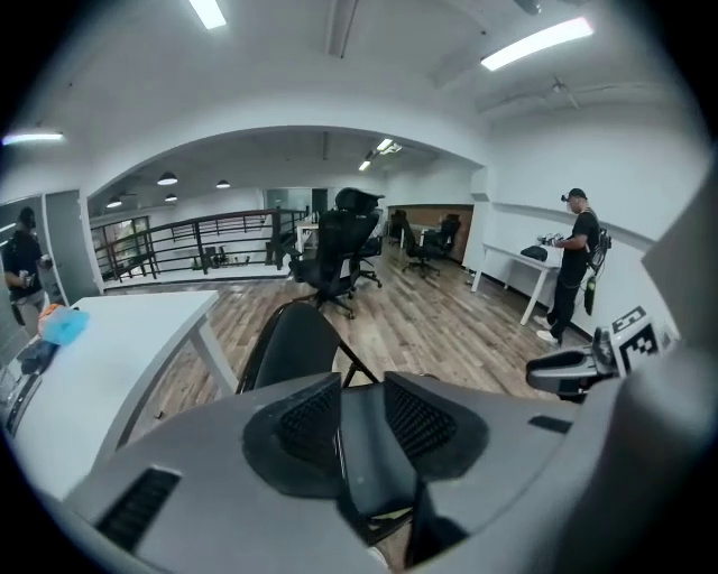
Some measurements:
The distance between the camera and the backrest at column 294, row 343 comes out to 27 cm.
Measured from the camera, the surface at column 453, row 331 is 148 cm away.
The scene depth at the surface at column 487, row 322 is 162 cm.
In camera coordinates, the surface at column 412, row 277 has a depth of 276 cm.
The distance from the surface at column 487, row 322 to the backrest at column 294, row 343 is 206 cm.
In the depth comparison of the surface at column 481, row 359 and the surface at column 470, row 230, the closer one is the surface at column 481, row 359.
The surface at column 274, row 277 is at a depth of 242 cm.
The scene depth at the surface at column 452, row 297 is 215 cm.
